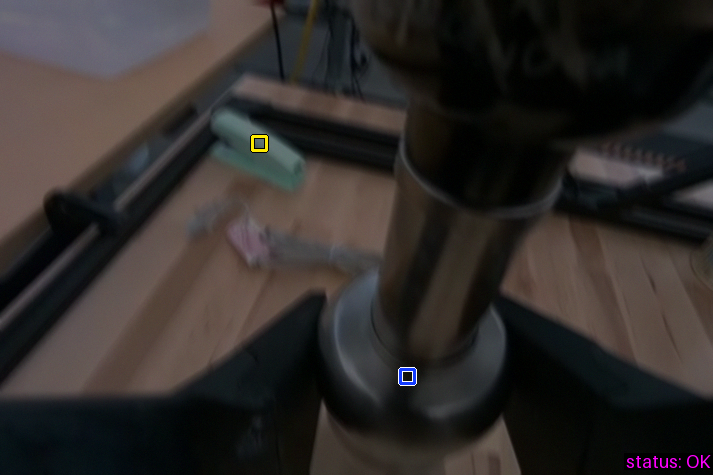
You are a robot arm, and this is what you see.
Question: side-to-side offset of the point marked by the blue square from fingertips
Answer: Left by 3 millimeters

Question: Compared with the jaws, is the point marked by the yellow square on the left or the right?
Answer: Left

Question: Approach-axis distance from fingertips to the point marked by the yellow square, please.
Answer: About 339 millimeters

